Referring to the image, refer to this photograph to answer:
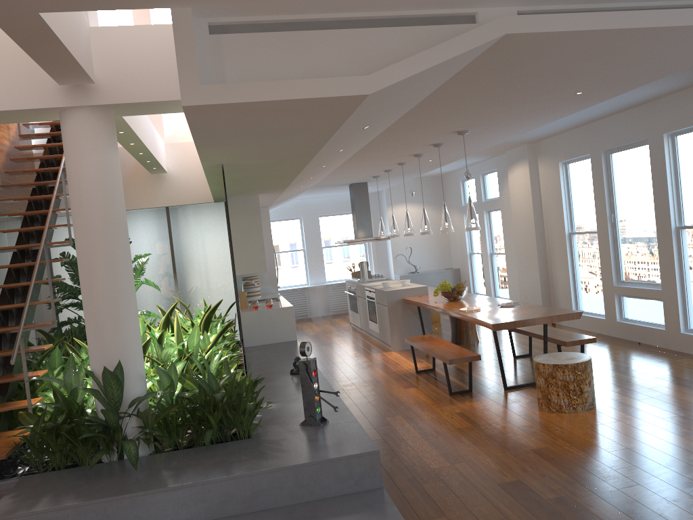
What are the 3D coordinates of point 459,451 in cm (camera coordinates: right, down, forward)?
(81, 136, 428)

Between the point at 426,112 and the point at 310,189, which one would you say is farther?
the point at 310,189

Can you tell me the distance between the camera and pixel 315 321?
39.5ft

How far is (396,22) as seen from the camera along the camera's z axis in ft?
10.1

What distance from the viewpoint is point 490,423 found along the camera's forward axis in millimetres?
4798

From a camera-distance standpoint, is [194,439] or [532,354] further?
[532,354]

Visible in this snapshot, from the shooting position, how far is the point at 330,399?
4.65 meters

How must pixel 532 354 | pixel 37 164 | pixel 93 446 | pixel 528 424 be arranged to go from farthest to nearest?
pixel 37 164 → pixel 532 354 → pixel 528 424 → pixel 93 446

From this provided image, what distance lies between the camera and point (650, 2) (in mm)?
3304

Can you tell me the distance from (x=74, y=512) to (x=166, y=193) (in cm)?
535

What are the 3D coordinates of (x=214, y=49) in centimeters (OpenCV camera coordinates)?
(-63, -100, 287)

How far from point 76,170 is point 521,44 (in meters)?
2.72

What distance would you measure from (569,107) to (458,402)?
280 centimetres

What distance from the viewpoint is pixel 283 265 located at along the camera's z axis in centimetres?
1283

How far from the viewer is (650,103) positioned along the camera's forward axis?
21.3ft

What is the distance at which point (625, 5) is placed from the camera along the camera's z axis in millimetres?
3277

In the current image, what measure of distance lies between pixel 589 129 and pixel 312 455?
19.6ft

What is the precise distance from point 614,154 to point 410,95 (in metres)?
4.62

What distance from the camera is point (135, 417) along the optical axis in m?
3.81

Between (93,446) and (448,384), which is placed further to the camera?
(448,384)

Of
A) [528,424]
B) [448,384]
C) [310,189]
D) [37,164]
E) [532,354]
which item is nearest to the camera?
[528,424]

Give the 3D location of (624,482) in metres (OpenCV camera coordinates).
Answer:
(1.63, 1.30, 3.51)

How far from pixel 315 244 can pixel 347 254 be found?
0.76 meters
